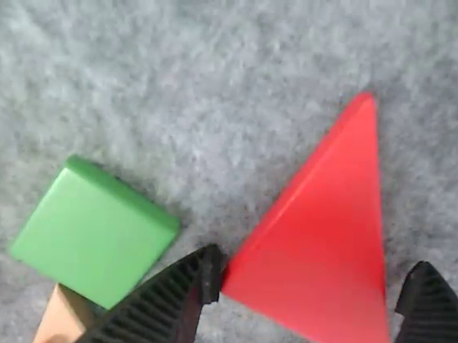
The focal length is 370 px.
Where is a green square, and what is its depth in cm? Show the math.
Location: (95, 229)
Edge pixels: (40, 201), (148, 271)
Apparent span = √((148 − 40)² + (271 − 201)²) = 129 px
Real span ≈ 3.5 cm
Depth = focal length × real span ÷ apparent span = 370 × 3.5 ÷ 129 = 10.0 cm
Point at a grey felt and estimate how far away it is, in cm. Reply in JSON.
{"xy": [218, 82], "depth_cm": 9.5}
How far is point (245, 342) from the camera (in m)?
0.130
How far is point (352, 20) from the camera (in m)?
0.089
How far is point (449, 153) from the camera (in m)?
0.102
